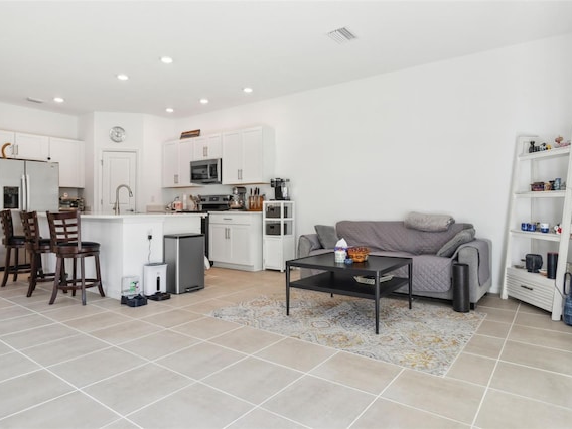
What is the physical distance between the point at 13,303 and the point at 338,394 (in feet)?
11.7

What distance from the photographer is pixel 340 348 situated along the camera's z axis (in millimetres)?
2604

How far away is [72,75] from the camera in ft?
16.9

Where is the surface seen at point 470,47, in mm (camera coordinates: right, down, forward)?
(2082, -1878, 4238)

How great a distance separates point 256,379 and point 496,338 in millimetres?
1874

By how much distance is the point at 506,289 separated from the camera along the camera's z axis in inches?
158

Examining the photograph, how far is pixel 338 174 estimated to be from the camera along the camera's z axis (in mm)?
5527

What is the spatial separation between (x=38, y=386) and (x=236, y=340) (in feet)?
3.97

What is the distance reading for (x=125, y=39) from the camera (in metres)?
4.05

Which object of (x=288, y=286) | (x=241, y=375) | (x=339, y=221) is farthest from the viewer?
(x=339, y=221)

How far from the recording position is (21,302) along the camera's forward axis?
3880 mm

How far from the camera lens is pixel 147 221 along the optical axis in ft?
13.6

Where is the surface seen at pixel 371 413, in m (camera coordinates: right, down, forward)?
(0.40, 0.94, 1.78)

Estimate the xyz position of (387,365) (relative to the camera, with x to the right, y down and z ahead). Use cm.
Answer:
(63, 94, 234)

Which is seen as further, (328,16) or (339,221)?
(339,221)

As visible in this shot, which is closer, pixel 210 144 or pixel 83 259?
pixel 83 259

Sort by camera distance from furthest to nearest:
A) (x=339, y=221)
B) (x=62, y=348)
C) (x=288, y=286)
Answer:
(x=339, y=221) > (x=288, y=286) > (x=62, y=348)

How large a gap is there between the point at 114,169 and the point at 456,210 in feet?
19.7

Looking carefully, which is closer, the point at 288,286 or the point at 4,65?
the point at 288,286

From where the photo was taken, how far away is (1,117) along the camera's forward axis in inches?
253

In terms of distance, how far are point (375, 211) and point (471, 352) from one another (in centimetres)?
281

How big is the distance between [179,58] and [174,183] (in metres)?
3.20

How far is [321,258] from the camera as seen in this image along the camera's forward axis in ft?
11.9
